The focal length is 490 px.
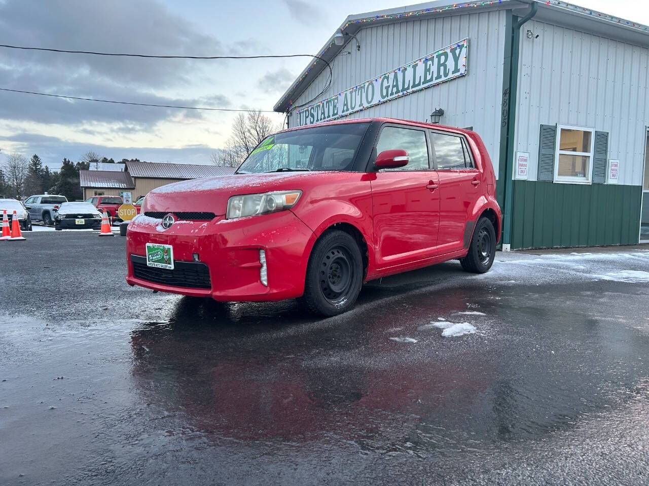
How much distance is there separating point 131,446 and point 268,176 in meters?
2.46

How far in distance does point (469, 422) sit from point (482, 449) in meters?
0.24

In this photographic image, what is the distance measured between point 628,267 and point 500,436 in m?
6.72

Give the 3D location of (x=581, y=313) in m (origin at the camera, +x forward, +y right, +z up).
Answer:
(4.43, 2.34, -0.64)

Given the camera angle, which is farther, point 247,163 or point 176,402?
point 247,163

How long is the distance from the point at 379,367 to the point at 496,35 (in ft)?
27.4

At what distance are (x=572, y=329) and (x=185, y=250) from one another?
10.2 feet

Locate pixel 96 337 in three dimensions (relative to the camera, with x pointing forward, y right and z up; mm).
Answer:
(3645, -1709, -711)

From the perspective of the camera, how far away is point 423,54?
11320 millimetres

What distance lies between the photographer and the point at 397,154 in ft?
14.2

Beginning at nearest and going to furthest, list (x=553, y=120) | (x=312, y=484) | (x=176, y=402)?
(x=312, y=484)
(x=176, y=402)
(x=553, y=120)

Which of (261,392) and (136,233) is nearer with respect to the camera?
(261,392)

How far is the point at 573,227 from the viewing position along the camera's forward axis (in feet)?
33.3

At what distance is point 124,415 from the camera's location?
234 cm

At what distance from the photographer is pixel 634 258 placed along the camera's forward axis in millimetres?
8602

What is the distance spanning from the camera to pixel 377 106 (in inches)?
523

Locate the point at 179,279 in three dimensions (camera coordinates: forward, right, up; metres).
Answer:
(3.85, -1.15, -0.29)

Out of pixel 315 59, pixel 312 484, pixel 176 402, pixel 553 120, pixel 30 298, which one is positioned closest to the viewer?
pixel 312 484

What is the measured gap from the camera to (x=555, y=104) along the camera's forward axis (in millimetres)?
9609

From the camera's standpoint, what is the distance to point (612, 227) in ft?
35.3

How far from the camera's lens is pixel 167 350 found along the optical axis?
332 centimetres

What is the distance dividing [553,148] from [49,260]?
9454mm
